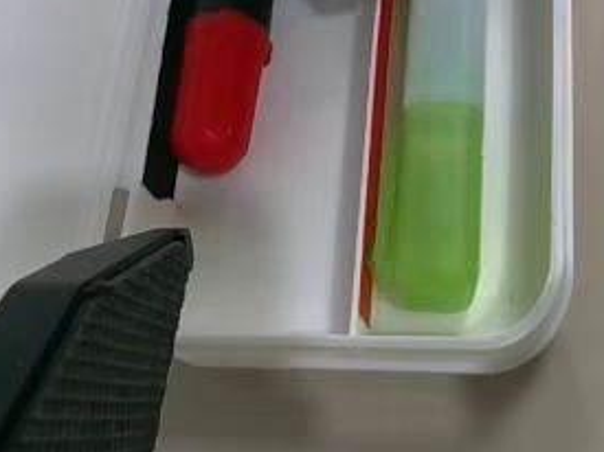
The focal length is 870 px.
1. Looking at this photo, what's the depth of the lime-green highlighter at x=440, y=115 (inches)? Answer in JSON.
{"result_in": 6.1}
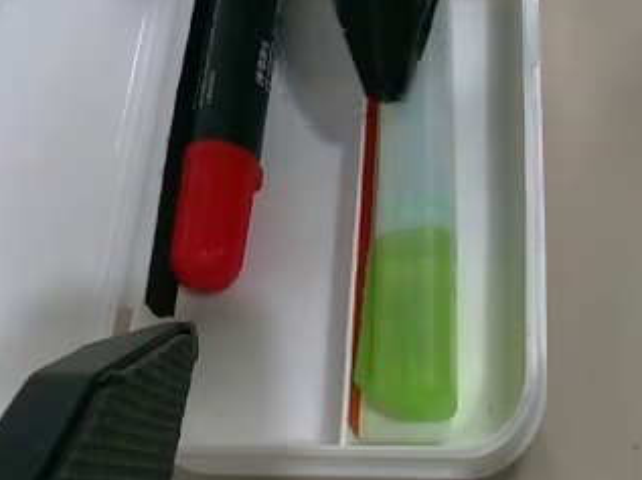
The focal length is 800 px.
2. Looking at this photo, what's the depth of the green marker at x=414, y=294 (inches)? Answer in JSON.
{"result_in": 5.9}
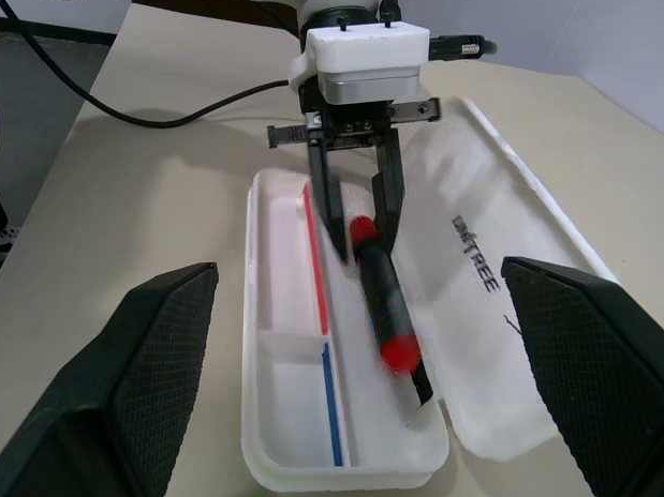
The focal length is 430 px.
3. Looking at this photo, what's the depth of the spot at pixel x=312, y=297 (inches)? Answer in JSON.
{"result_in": 9.4}
